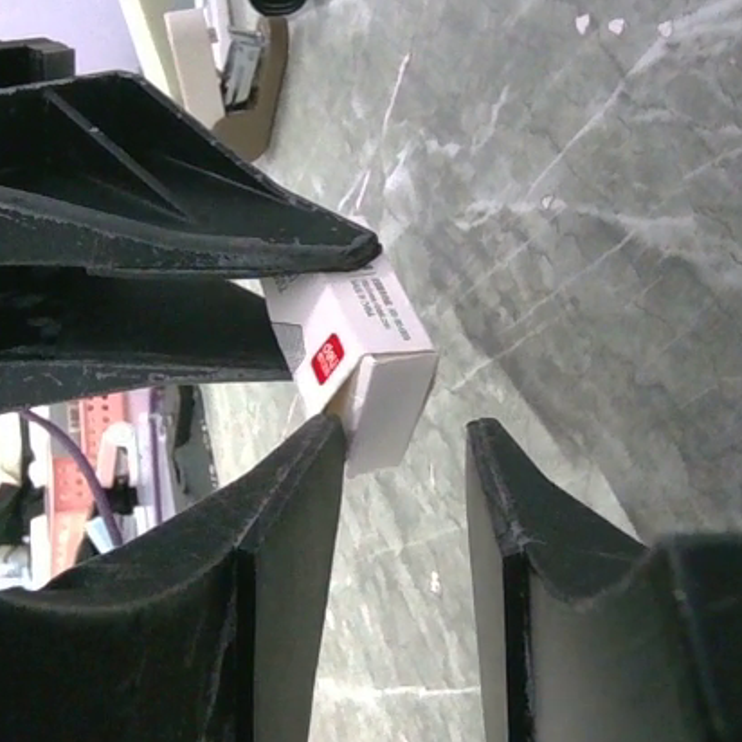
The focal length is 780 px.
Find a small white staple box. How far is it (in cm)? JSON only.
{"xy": [353, 337], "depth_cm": 14.9}
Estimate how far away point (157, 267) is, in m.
0.16
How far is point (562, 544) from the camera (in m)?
0.08
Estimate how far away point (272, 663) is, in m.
0.08
